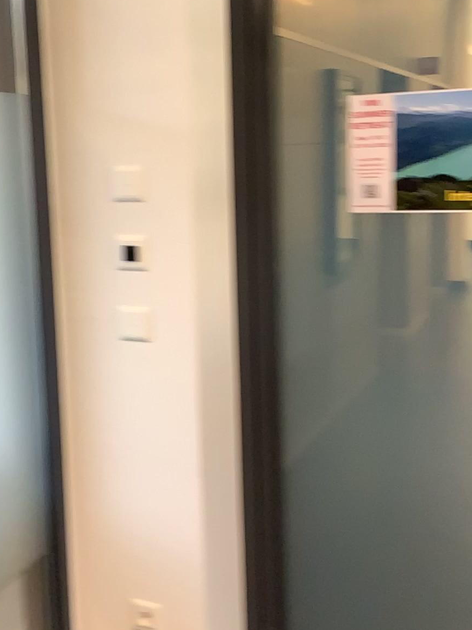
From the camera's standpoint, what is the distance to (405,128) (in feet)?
7.04

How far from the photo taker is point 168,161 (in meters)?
2.10

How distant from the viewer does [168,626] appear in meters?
2.32

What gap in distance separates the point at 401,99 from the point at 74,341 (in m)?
1.03

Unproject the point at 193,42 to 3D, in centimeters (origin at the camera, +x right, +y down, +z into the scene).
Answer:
(-11, -69, 216)

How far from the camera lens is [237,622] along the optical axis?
262 centimetres

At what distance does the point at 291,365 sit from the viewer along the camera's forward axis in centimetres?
461

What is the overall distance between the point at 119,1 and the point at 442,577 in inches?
92.1

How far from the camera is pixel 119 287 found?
2194mm

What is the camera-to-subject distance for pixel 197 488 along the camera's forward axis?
7.61 feet

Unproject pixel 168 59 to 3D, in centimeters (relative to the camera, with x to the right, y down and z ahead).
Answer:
(-16, -61, 205)

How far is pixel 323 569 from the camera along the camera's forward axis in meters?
3.34

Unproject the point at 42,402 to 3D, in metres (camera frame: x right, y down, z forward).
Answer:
(-0.52, 0.24, 2.35)

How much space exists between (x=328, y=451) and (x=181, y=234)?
2625 millimetres

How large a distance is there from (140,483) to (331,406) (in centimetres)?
289

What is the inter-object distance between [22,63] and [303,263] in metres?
2.72

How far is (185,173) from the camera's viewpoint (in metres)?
2.13

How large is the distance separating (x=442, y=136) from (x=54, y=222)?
1.00 m
